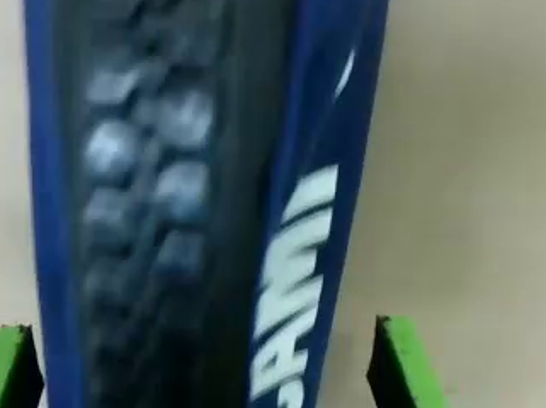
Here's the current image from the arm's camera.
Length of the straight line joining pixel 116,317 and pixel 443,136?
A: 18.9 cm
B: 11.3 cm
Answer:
B: 11.3 cm
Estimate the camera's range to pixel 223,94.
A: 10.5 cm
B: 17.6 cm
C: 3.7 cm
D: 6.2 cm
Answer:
D: 6.2 cm
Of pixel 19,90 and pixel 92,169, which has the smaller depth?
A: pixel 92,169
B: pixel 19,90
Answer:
A: pixel 92,169
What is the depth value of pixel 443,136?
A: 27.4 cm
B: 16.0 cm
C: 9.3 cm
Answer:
B: 16.0 cm
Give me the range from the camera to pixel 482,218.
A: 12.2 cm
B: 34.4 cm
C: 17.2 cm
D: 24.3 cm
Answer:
C: 17.2 cm
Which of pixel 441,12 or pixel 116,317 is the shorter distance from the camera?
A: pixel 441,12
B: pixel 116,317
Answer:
B: pixel 116,317
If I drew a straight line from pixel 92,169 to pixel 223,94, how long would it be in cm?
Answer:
1.6 cm
